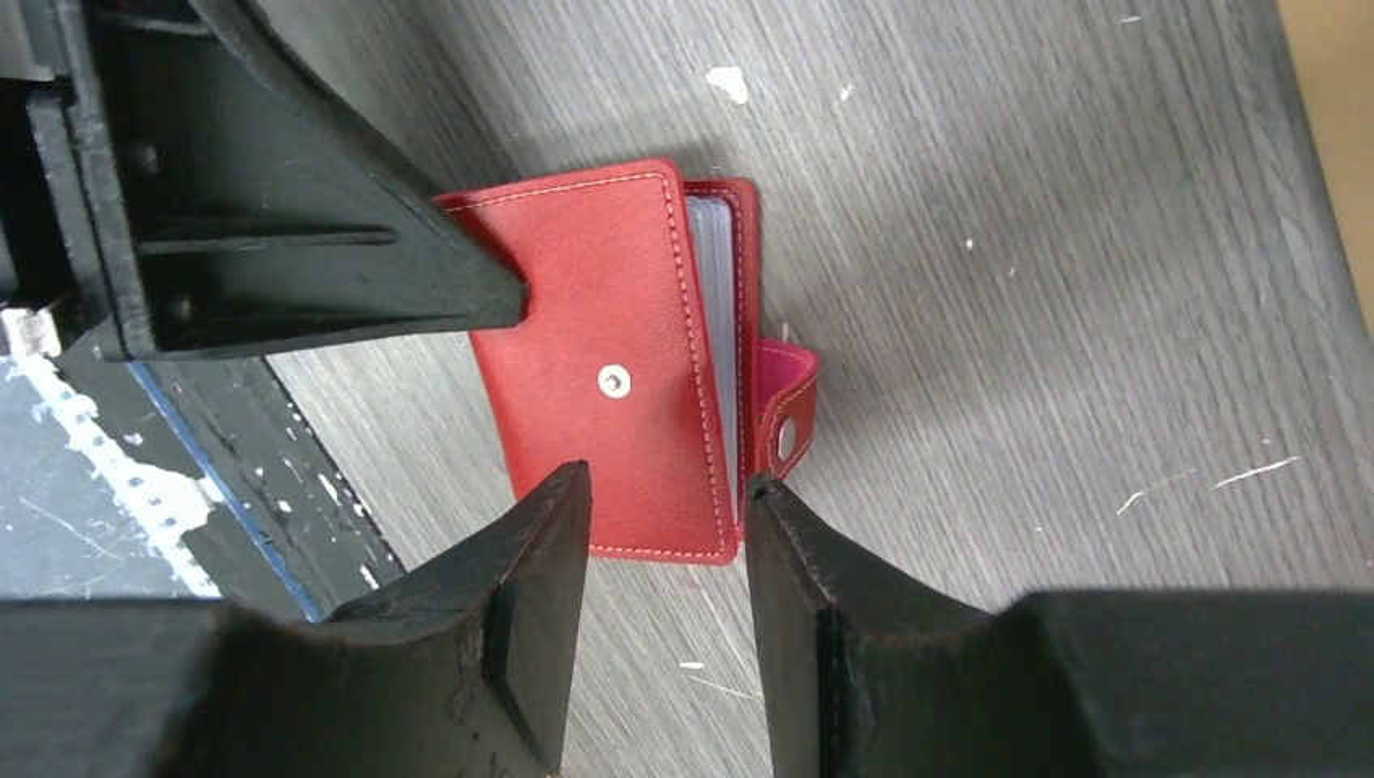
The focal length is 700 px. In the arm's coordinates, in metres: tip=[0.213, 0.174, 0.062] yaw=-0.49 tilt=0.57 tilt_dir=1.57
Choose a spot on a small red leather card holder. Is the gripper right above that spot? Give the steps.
Small red leather card holder: at (637, 347)
Spot straight below the gripper: (699, 429)
Gap right in the image ≈ -0.016 m
Gap up in the image ≈ 0.019 m
Image right, in the arm's axes = (cos(yaw), sin(yaw)) = (cos(-0.49), sin(-0.49)) = (0.882, -0.471)
Image up, in the arm's axes = (-sin(yaw), cos(yaw)) = (0.471, 0.882)
Move = gap right · image right + gap up · image up = -0.016 · (0.882, -0.471) + 0.019 · (0.471, 0.882) = (-0.005, 0.024) m
New position = tip + move = (0.213, 0.174) + (-0.005, 0.024) = (0.208, 0.198) m
Distance to move = √((-0.005)² + 0.024²) = 0.025 m
Lined up (within 0.02 m)? 0.025 ≥ 0.02, so no
